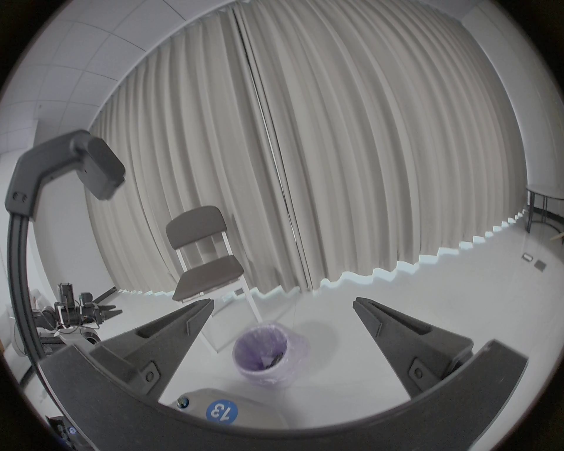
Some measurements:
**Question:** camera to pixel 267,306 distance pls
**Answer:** About 101.9 centimeters from the camera.

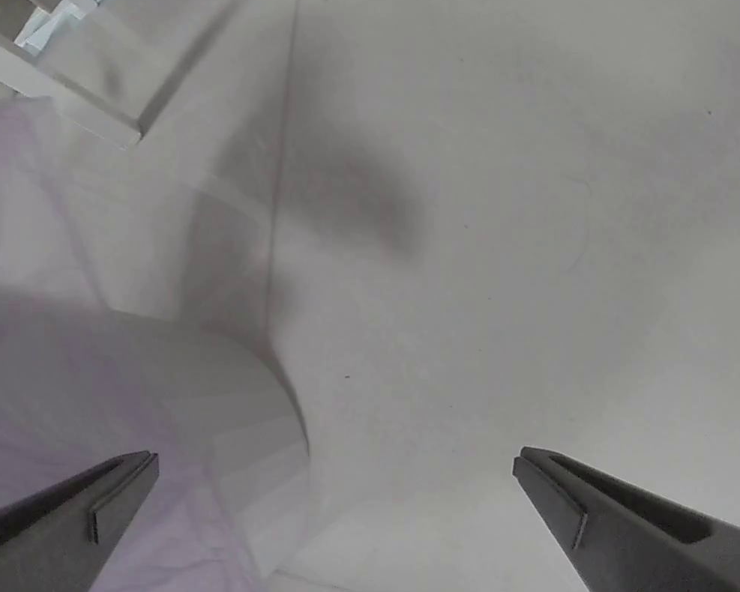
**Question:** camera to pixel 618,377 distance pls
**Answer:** About 18.4 centimeters from the camera.

